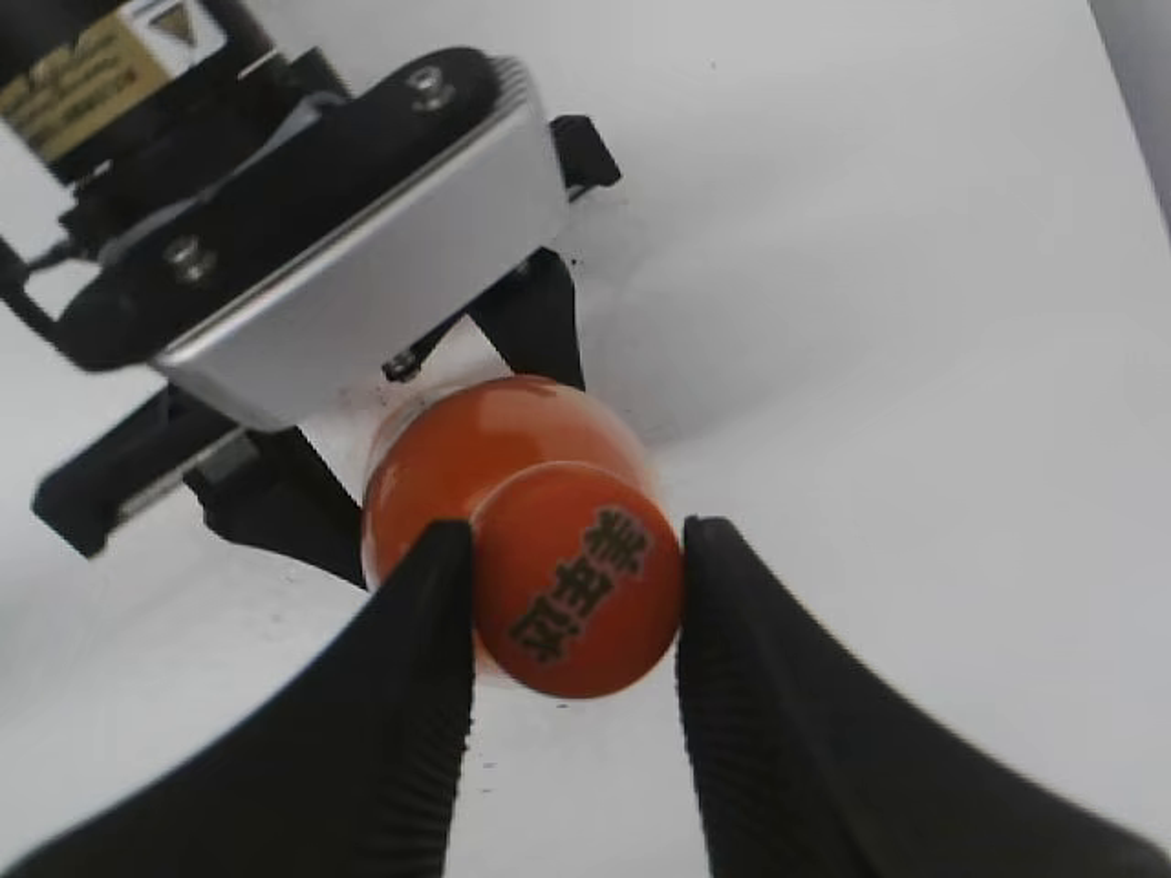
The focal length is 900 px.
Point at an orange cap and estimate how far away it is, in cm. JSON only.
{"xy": [579, 562], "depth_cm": 11.3}
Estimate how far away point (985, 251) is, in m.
0.391
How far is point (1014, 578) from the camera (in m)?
0.400
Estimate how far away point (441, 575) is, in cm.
10.1
